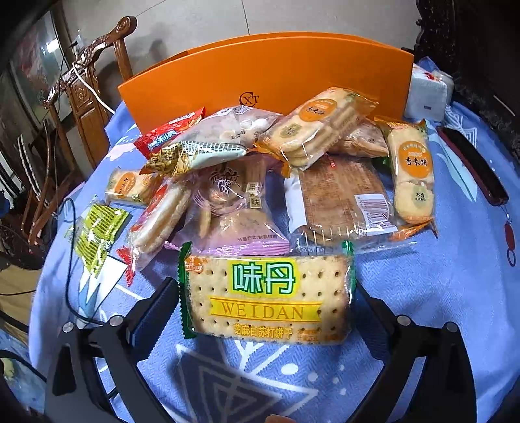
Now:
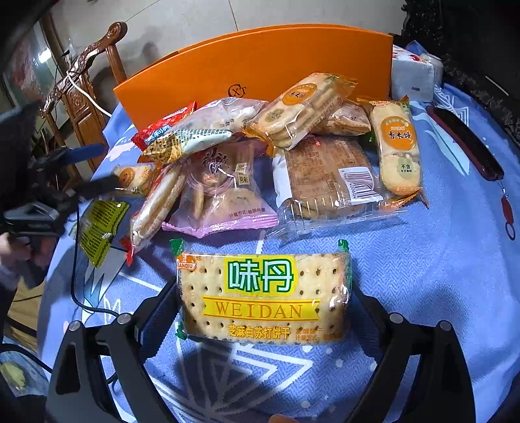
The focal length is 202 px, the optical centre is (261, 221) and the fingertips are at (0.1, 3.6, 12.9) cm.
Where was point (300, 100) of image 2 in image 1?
[318, 116]
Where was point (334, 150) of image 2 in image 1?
[349, 173]
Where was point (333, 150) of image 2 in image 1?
[349, 173]
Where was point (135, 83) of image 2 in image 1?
[141, 81]
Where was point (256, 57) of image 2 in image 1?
[272, 64]
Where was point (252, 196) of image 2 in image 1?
[263, 220]
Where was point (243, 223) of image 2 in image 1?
[252, 249]
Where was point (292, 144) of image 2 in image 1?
[307, 165]
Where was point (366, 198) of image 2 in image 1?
[381, 229]
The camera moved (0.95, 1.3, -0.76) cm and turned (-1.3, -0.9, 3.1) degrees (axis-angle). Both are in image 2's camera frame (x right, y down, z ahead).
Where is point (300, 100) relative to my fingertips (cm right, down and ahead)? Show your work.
Match in image 1: (318, 116)
Lens distortion: large, but it mostly cancels out here
Corrected for the turn = (318, 116) rotated by (1.3, 0.9, -3.1) degrees = (316, 107)
Disparity in x = 316 − 300 = 16 px
Pixels from centre = 316 − 261 = 55 px
Depth = (focal length × move right − pixels from centre × move ahead) ÷ disparity = (202 × 0.95 − 55 × (-0.76)) ÷ 16 = (191.9 − (-41.8)) ÷ 16 = 233.7 ÷ 16 = 14.6 cm
Right of the camera ≈ 3.3 cm
Down from the camera ≈ -10.3 cm
Offset = (right, down, depth) − fingertips = (3.3, -10.3, 14.6) − (0.1, 3.6, 12.9) = (3.2, -13.9, 1.7) cm
Between the fingers? no
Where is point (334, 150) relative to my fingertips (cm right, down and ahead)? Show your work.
Match in image 1: (349, 173)
Lens distortion: too large to triangulate
Estimated depth ≈ 14.4 cm
Right of the camera ≈ 5.7 cm
Down from the camera ≈ -5.6 cm
Offset = (right, down, depth) − fingertips = (5.7, -5.6, 14.4) − (0.1, 3.6, 12.9) = (5.6, -9.2, 1.5) cm
Between the fingers? no
